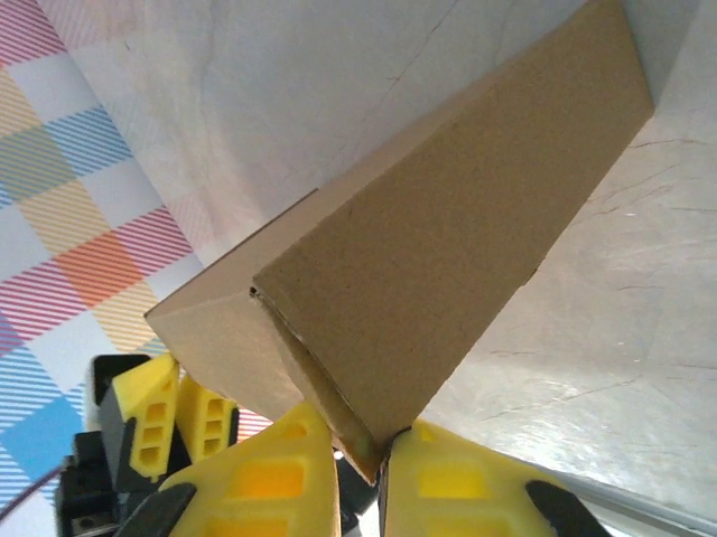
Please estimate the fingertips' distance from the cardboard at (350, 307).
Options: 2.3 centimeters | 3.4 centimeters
3.4 centimeters
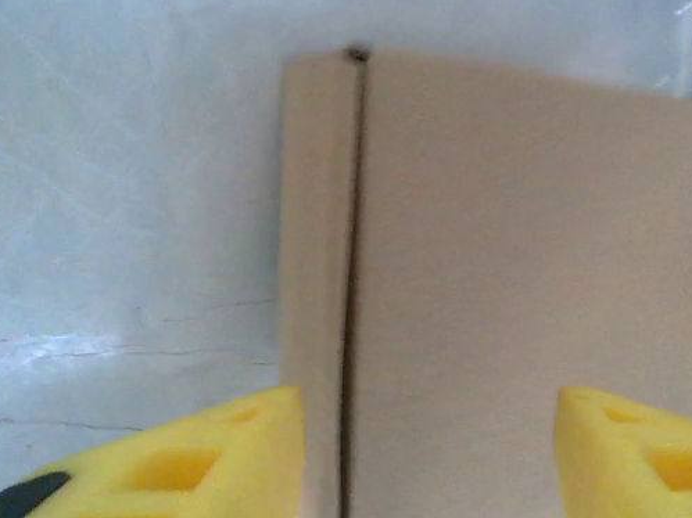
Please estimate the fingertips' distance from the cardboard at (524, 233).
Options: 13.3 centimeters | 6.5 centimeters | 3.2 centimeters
6.5 centimeters
